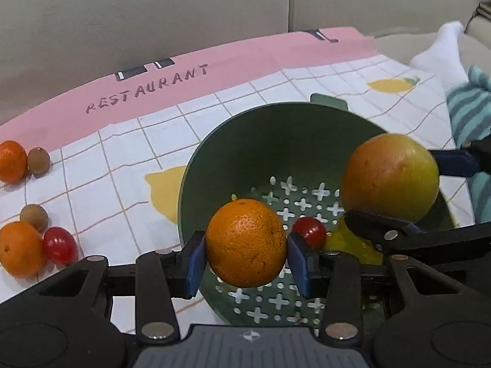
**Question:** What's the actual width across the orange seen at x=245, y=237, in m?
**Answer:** Approximately 0.036 m.

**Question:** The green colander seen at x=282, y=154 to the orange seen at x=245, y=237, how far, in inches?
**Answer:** Approximately 5.9 in.

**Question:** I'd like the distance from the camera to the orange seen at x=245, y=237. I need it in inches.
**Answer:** Approximately 5.1 in.

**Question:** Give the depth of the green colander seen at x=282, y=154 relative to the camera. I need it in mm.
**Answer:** Approximately 272 mm.

